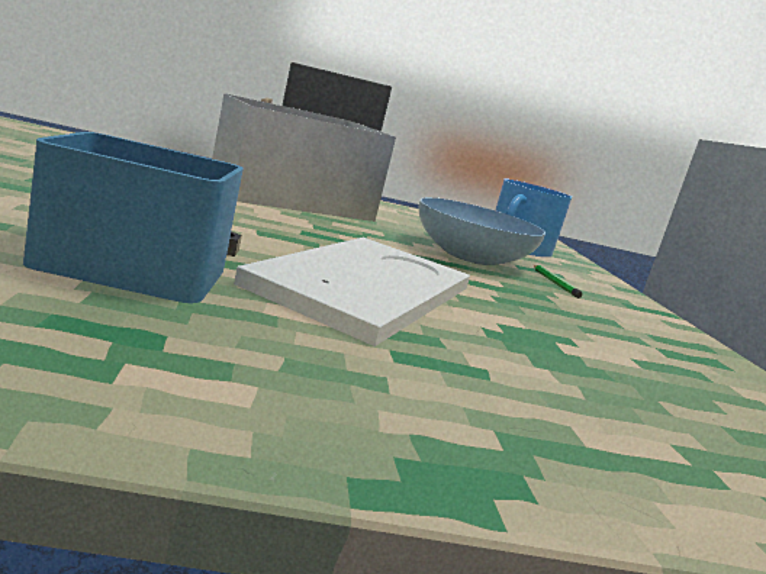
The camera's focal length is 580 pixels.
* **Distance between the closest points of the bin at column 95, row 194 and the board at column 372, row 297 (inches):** 0.4 in
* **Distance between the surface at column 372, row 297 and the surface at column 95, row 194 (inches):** 7.1 in
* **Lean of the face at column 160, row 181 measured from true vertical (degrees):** 0 deg
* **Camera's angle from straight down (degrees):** 73 deg
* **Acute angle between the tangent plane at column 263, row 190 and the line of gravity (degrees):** 0 deg
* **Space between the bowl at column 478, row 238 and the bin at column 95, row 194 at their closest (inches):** 9.8 in
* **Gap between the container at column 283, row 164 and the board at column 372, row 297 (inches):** 5.1 in
